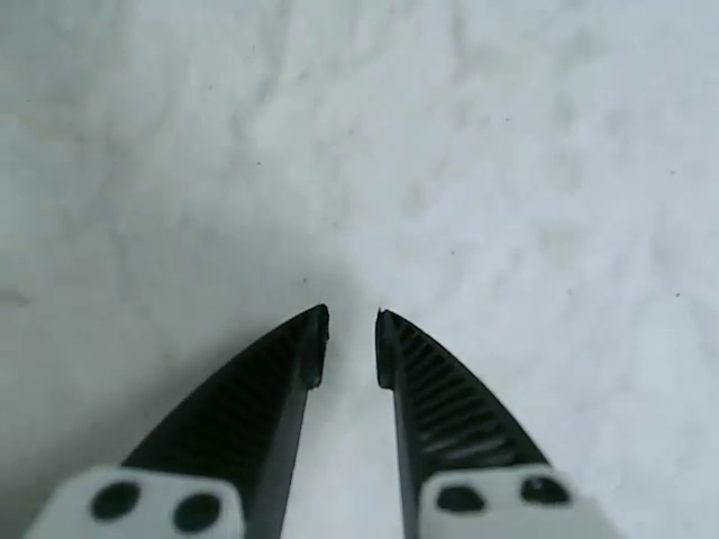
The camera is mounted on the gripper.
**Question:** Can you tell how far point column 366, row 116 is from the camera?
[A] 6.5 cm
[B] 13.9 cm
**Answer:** B

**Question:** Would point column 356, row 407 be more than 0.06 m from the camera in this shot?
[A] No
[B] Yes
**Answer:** B

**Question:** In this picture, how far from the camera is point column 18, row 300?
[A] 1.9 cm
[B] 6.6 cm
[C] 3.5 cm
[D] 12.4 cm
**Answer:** D

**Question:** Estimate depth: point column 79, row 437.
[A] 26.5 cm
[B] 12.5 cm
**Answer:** B

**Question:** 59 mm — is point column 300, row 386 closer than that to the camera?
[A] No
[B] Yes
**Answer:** A

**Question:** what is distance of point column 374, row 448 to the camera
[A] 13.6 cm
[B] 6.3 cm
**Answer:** A

